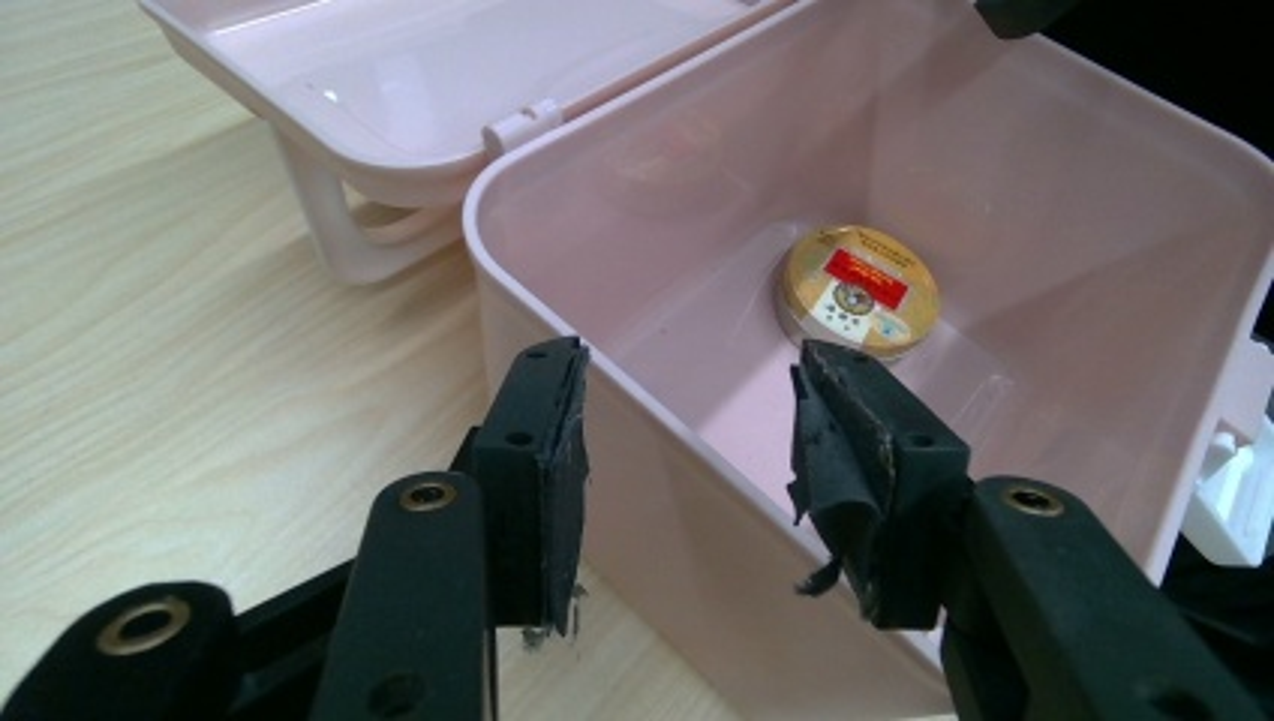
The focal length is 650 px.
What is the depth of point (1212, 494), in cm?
15.2
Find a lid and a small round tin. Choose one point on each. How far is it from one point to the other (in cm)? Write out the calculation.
Lid: pixel (392, 73), depth ~ 22.4 cm
Small round tin: pixel (854, 283), depth ~ 28.7 cm
Gap in the image plane ~ 19.3 cm
Depth gap = 28.7 - 22.4 = 6.3 cm
Distance = sqrt(gap in the image plane**2 + depth gap**2) = sqrt(19.3**2 + 6.3**2) = 20.3 cm
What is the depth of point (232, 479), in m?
0.228
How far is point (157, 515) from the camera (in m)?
0.218
